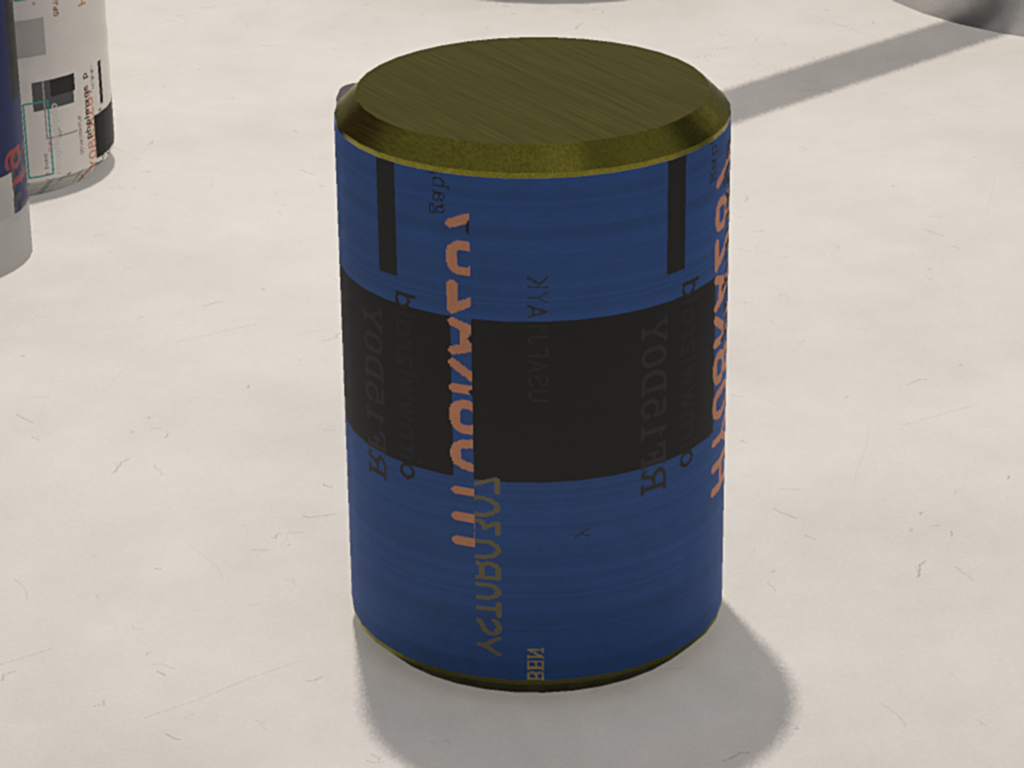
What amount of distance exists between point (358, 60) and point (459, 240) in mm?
427

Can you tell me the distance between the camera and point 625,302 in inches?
20.55

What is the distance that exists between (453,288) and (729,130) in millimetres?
61

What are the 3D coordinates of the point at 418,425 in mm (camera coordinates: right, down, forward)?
(-17, 8, 535)

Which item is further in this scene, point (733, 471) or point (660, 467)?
point (733, 471)

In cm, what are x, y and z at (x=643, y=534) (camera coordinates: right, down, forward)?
(2.5, 2.8, 54.2)

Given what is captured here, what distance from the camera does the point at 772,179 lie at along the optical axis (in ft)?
2.70

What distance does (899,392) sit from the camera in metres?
0.68

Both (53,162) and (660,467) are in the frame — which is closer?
(660,467)

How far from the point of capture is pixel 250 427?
669mm

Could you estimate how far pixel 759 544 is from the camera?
2.004 ft

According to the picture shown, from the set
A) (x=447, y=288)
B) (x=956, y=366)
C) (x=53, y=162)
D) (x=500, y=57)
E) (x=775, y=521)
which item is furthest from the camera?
(x=53, y=162)

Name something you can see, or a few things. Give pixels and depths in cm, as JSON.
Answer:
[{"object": "can", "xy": [534, 357], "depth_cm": 52.2}]

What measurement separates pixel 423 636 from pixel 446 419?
0.154 feet

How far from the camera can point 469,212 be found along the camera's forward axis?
513 millimetres

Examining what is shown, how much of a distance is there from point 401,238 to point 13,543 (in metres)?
0.14

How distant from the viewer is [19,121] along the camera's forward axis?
758mm

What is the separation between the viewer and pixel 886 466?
0.65 m
